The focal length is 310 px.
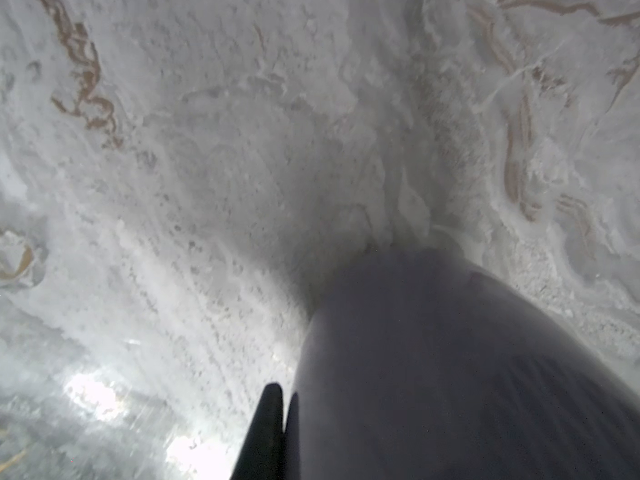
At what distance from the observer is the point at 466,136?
0.145 meters

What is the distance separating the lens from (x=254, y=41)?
0.393 feet

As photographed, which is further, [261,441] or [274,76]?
[274,76]

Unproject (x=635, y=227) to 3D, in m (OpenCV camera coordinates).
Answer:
(0.165, -0.006, 0.172)

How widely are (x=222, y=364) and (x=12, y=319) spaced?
8.2 cm

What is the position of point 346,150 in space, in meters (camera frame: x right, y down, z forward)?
(0.011, -0.037, 0.133)

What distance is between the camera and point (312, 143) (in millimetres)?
129

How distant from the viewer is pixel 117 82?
0.360 feet

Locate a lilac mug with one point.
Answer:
(483,399)

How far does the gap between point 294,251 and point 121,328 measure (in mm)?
76

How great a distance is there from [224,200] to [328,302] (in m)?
0.060

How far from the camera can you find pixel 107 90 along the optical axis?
0.109m

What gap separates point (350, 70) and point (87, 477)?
193 mm

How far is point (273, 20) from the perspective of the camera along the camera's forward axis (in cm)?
12.1

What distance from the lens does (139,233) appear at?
4.61 inches

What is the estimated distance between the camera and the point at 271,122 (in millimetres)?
124

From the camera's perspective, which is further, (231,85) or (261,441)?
(231,85)

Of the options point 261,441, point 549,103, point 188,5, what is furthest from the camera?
point 549,103
